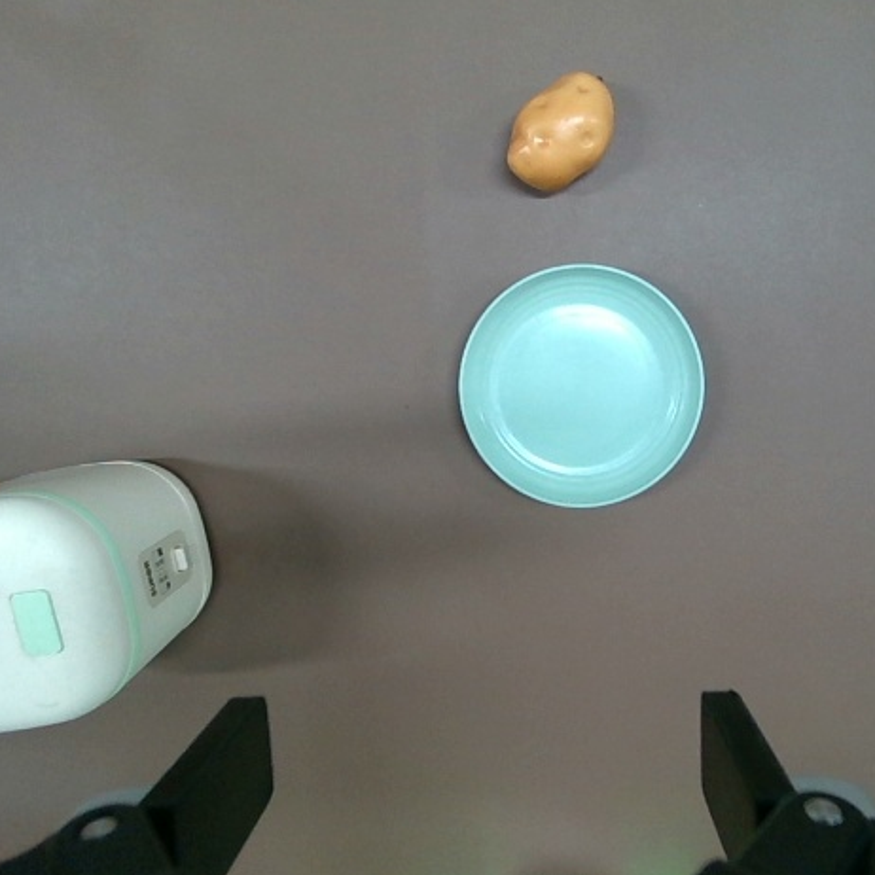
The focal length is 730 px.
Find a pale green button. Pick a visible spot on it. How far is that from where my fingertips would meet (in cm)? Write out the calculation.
Where the fingertips would meet: at (493, 686), depth ≈ 15.5 cm
Pale green button: at (40, 633), depth ≈ 47.2 cm
Forward = object depth − fingertip depth = 47.2 − 15.5 = 31.7 cm
Right of the fingertips ≈ -31.6 cm
Down from the fingertips ≈ 7.6 cm
Total distance = √(forward² + right² + down²) = √(31.7² + (-31.6)² + 7.6²) = 45.4 cm
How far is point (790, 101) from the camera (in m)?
0.575
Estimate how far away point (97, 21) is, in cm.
58.0
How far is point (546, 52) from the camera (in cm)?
57.4
